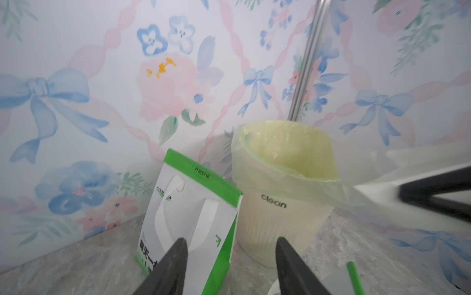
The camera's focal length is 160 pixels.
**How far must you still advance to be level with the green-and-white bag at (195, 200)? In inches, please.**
Roughly 7.3 inches.

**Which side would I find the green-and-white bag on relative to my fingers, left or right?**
Left.

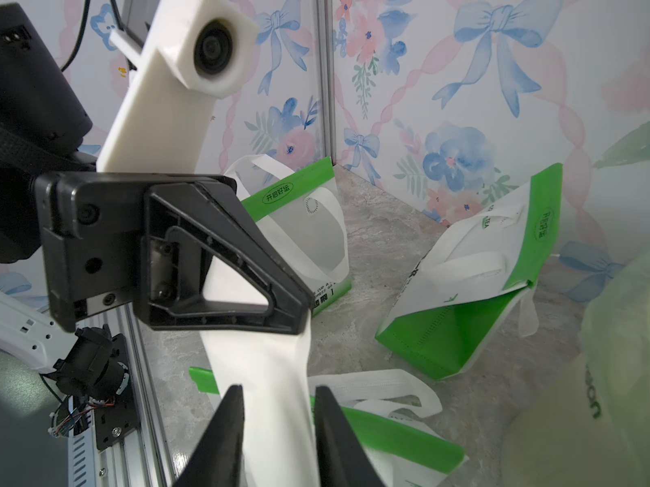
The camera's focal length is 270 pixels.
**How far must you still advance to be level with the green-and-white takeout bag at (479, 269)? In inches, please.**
Roughly 8.1 inches.

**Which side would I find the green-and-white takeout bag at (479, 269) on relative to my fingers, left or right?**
Right.

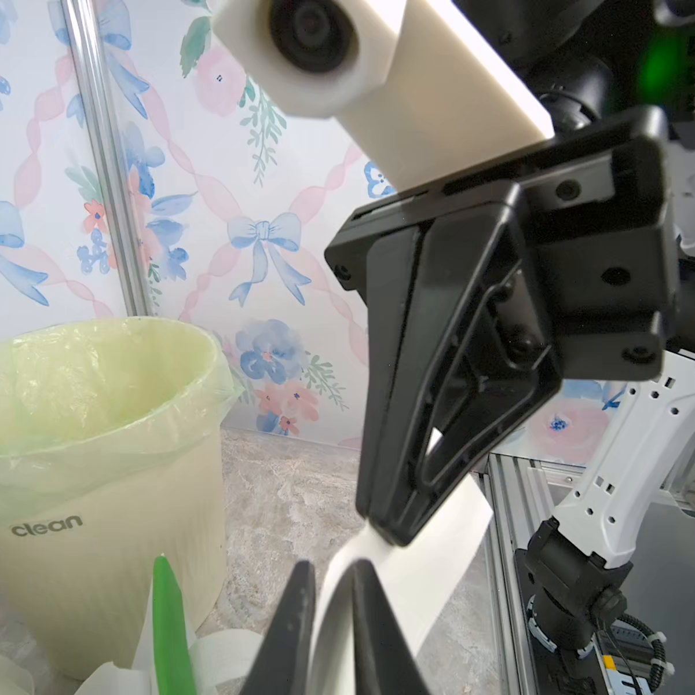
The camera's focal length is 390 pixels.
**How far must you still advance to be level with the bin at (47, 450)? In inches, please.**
Roughly 6.1 inches.

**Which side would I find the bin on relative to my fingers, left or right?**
Left.

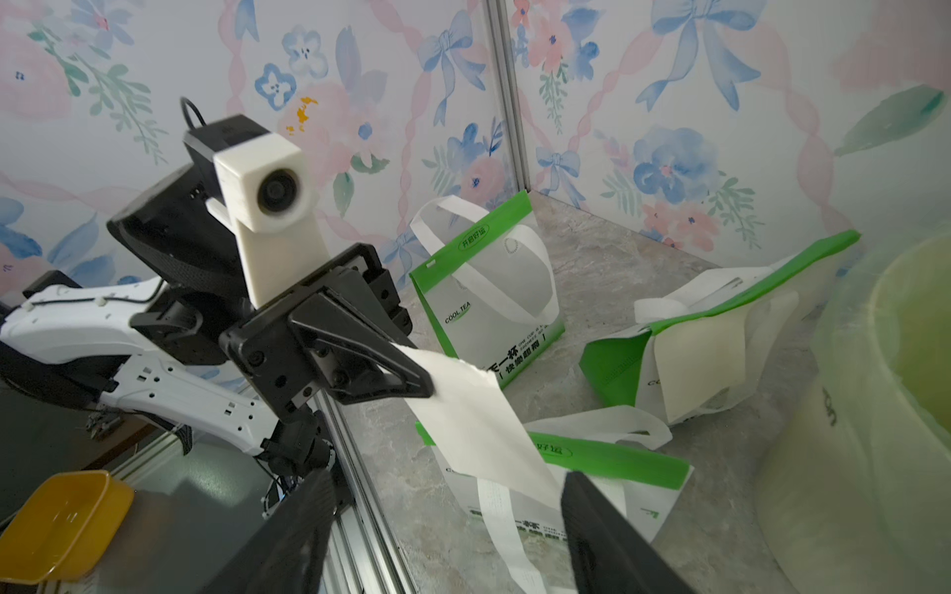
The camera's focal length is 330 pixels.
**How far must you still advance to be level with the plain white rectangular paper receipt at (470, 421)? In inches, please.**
Roughly 2.0 inches.

